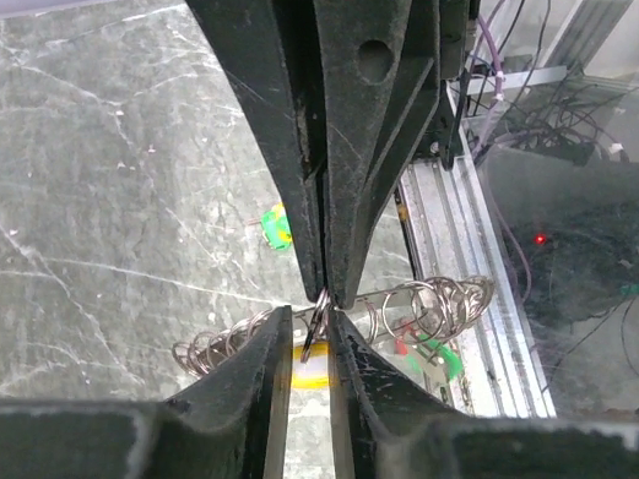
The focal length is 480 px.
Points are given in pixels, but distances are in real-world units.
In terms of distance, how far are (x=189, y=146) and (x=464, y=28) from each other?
0.503m

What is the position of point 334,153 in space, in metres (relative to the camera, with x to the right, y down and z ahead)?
(0.004, -0.021, 0.119)

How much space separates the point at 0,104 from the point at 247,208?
372 millimetres

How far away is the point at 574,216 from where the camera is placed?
55.4 cm

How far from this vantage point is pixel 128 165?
0.589 m

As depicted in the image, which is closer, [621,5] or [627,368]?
[627,368]

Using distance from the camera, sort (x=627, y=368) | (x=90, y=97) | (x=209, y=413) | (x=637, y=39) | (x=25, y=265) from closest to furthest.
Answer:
(x=209, y=413), (x=627, y=368), (x=25, y=265), (x=90, y=97), (x=637, y=39)

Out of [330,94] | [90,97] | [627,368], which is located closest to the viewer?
[330,94]

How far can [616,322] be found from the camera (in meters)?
0.503

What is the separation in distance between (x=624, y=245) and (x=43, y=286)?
65.7 cm

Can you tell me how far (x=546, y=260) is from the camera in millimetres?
532

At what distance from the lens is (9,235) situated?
560 millimetres

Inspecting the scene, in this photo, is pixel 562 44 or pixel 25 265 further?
pixel 562 44

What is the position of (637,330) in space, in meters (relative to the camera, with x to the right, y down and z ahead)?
(0.334, 0.095, 0.500)

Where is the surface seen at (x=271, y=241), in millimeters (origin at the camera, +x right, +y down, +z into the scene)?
(-54, 3, 539)

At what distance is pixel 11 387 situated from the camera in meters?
0.495

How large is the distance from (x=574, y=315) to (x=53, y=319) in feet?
1.857

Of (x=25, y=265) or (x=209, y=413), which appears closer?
(x=209, y=413)

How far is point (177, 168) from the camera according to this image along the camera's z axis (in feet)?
1.919

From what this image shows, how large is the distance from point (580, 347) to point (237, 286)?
0.369 metres

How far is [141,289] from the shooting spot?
20.88 inches

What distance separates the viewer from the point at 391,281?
52.5 centimetres
